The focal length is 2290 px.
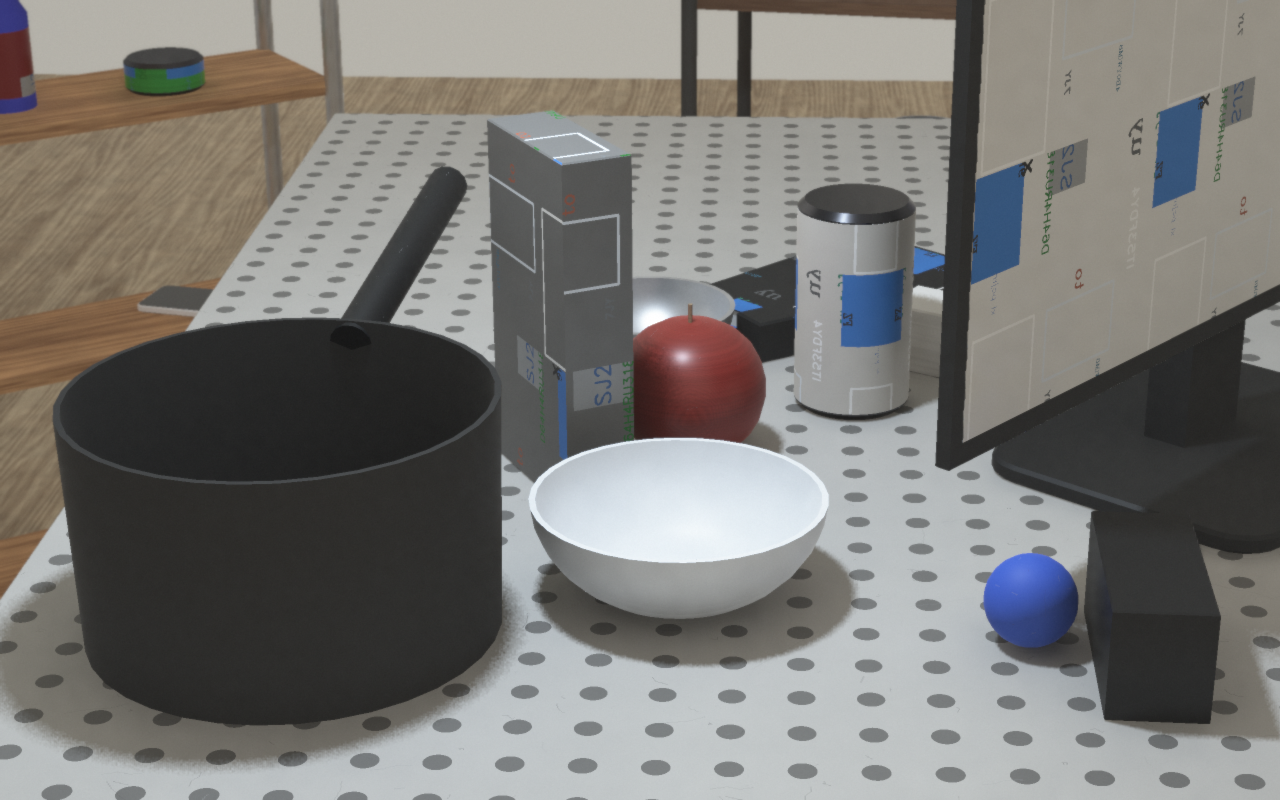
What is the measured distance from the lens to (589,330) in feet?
3.773

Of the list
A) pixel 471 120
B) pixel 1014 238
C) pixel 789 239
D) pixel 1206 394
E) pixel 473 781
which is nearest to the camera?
pixel 473 781

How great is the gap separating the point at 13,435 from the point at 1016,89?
290.6cm

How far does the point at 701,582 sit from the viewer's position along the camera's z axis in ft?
3.370

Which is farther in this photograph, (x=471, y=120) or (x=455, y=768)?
(x=471, y=120)

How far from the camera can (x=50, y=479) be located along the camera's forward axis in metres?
3.498

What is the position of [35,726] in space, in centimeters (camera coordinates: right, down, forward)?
(-26.0, 14.1, 98.7)

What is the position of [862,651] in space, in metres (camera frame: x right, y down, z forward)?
(0.101, 0.115, 1.044)

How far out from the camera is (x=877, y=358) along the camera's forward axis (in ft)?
4.203

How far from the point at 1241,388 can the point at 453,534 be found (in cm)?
53.3

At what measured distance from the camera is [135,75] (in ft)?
7.963

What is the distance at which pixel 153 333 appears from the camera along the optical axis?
99.35 inches

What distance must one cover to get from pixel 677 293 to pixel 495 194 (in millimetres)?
238

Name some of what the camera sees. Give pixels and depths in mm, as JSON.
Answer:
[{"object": "cube", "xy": [768, 332], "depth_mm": 1375}, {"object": "box", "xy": [1151, 618], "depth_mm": 965}]

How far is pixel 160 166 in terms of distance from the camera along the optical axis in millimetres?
5071

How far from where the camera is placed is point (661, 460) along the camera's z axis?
1151 mm

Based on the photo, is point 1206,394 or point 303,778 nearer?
point 303,778

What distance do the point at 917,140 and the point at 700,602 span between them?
0.873 m
